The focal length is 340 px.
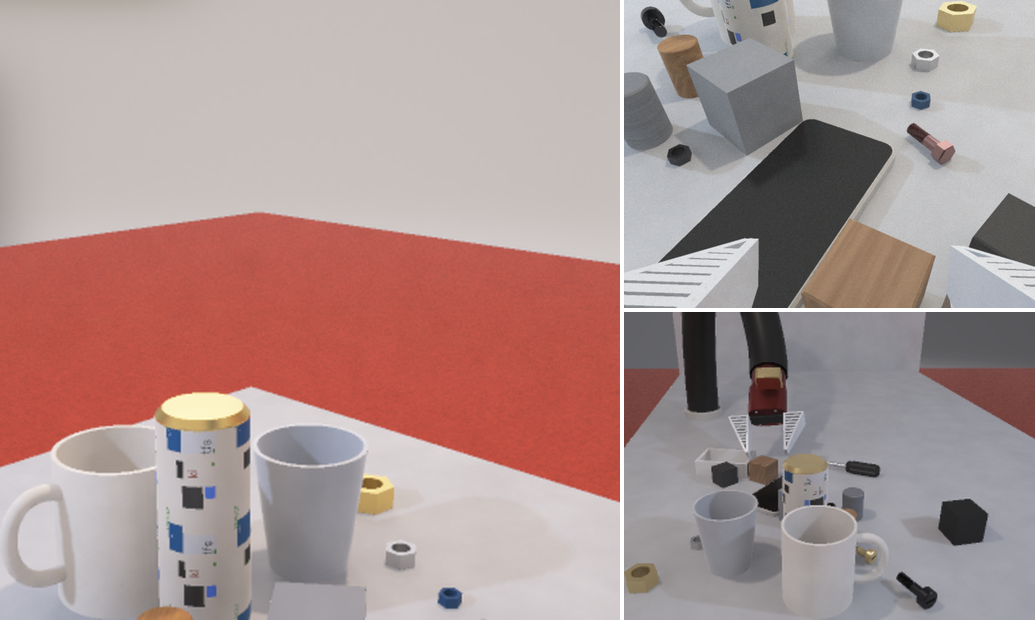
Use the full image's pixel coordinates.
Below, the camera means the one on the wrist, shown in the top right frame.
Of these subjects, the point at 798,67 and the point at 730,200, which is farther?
the point at 798,67

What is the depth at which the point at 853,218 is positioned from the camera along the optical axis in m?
0.176

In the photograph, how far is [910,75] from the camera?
0.283 metres

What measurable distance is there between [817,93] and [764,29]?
0.213ft

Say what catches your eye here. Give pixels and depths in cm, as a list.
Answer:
- cube [869, 272]: 12.3 cm
- cylinder [643, 114]: 22.0 cm
- block [1008, 231]: 13.7 cm
- phone [795, 206]: 18.2 cm
- nut [679, 155]: 22.9 cm
- bolt [933, 145]: 20.8 cm

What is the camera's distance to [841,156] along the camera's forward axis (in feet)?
0.681

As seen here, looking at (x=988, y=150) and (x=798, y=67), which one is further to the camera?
(x=798, y=67)

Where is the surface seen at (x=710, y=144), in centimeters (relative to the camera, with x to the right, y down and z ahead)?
(-8.2, -0.6, 23.6)

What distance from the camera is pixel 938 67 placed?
0.289 meters

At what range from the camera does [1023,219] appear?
0.141 metres

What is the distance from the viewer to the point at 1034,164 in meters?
0.204

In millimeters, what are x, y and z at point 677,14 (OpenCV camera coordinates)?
(-182, -167, 412)

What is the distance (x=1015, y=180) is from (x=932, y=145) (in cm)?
5.0

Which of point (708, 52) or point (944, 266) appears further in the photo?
point (708, 52)

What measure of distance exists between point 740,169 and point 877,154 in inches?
3.38

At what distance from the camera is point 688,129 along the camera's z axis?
25.0 cm

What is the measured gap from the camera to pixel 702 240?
170 millimetres

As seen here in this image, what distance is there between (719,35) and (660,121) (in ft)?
0.550
